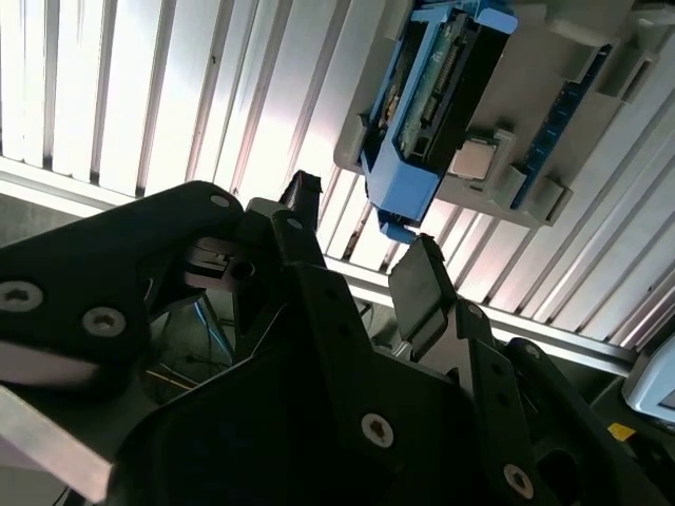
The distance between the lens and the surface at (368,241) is 406 millimetres.
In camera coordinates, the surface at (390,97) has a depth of 279 millimetres.
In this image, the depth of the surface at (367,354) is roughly 78 millimetres.
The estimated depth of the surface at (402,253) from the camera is 412 millimetres.
